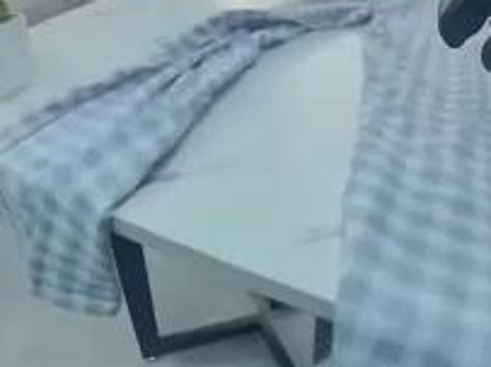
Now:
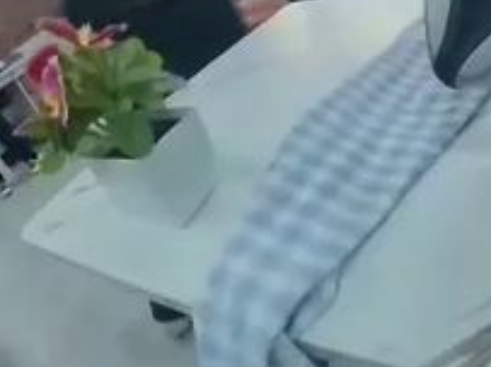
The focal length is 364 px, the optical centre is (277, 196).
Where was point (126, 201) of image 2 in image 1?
out of view
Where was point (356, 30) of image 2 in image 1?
out of view
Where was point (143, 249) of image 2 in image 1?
out of view
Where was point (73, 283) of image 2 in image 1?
out of view
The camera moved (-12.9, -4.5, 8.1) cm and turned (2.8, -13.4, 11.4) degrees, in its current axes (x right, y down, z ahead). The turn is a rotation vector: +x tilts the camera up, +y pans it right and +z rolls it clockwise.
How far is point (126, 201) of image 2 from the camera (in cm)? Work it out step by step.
Same point in image 1: out of view, so can't triangulate
Estimated depth: about 26.0 cm
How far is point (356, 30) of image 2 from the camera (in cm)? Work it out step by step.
Same point in image 1: out of view, so can't triangulate
Estimated depth: about 49.5 cm
